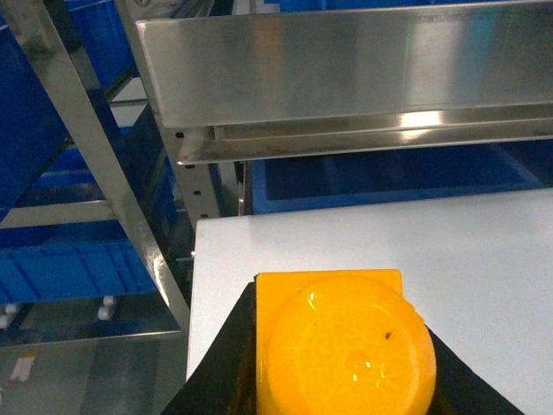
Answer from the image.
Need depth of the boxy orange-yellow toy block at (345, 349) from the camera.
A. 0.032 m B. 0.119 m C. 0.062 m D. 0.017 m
C
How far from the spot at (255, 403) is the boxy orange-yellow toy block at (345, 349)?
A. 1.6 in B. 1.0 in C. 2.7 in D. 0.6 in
B
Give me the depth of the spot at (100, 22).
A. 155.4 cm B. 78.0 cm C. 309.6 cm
B
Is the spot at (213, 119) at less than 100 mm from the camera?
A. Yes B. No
B
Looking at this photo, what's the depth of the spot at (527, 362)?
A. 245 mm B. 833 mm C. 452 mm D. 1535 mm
A
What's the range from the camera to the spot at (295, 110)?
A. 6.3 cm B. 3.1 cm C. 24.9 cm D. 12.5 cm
C
